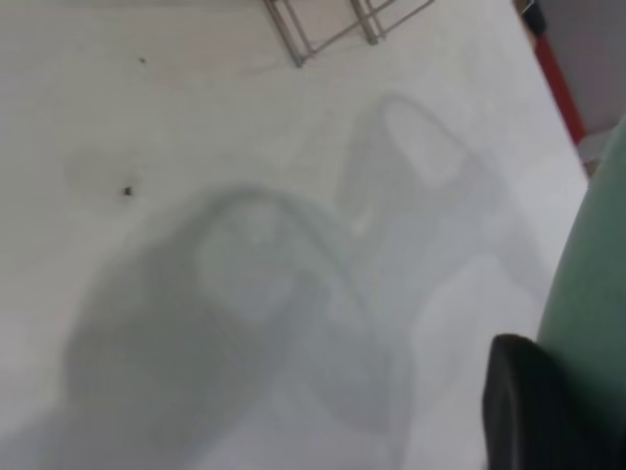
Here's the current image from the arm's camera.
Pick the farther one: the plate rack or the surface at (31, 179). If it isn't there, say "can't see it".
the plate rack

